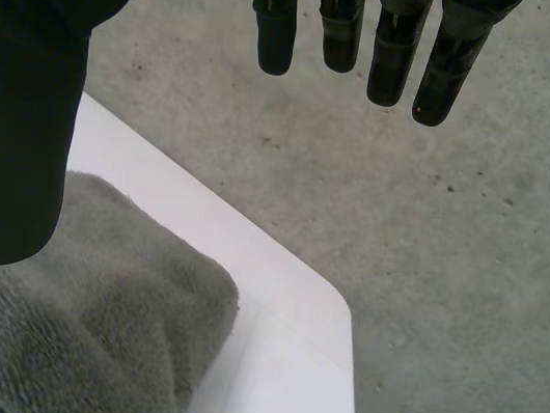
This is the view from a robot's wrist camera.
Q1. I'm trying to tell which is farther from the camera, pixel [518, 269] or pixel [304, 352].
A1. Pixel [518, 269].

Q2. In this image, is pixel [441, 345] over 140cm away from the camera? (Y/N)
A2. N.

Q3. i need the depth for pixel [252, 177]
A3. Approximately 58.5cm.

